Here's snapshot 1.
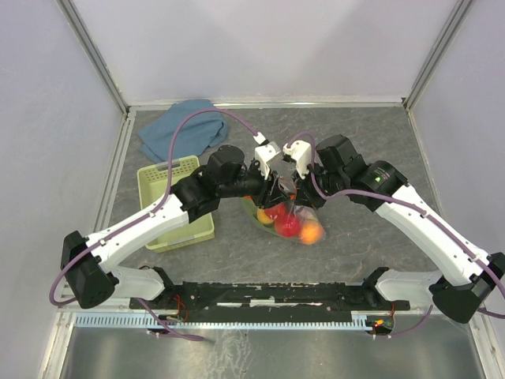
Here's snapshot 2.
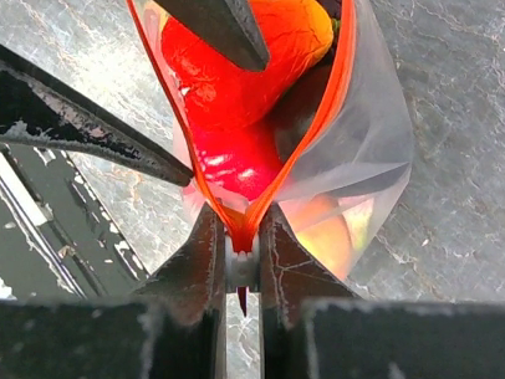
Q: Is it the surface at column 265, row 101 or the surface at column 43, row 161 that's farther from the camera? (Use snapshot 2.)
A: the surface at column 43, row 161
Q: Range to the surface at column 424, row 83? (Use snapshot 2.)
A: ~35.8 centimeters
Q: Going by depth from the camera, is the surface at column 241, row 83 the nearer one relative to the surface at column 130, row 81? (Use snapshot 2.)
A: yes
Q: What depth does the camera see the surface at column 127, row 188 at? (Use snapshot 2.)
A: ~39.9 centimeters
